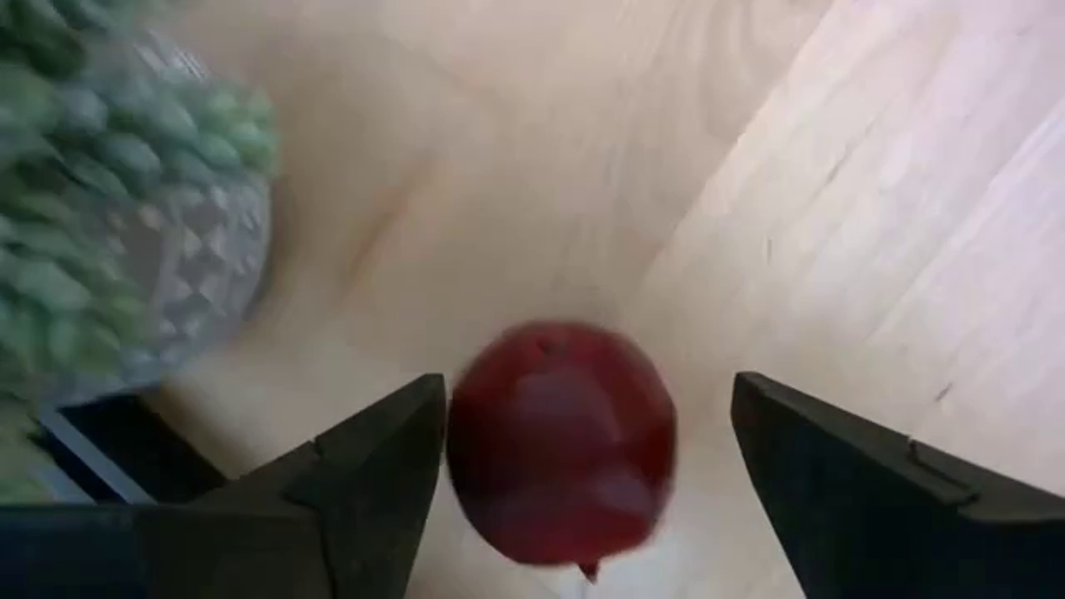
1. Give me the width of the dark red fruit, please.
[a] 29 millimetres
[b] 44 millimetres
b
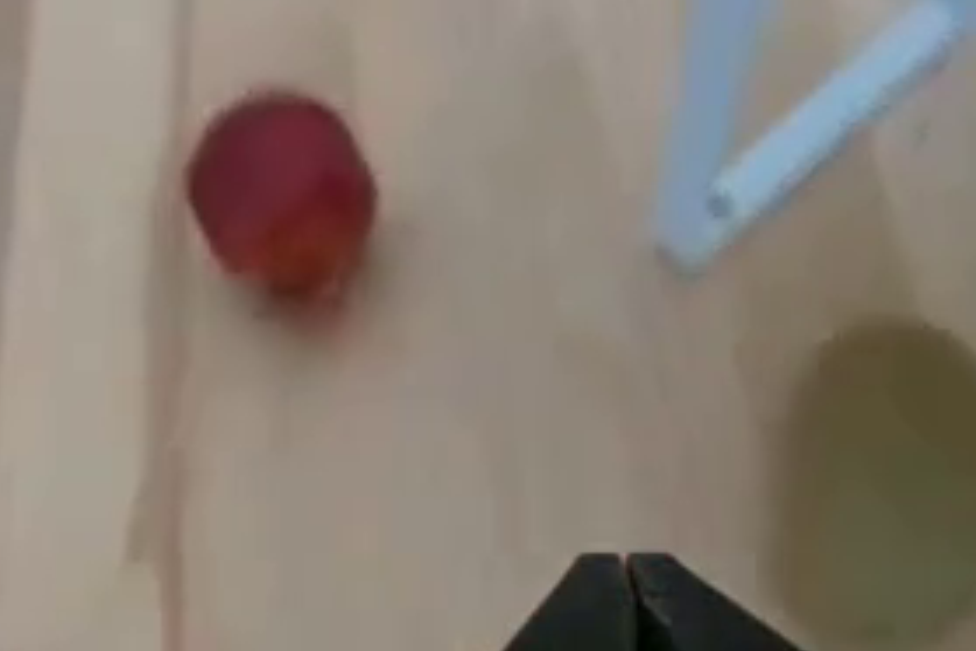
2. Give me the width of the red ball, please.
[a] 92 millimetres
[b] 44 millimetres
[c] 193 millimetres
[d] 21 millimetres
b
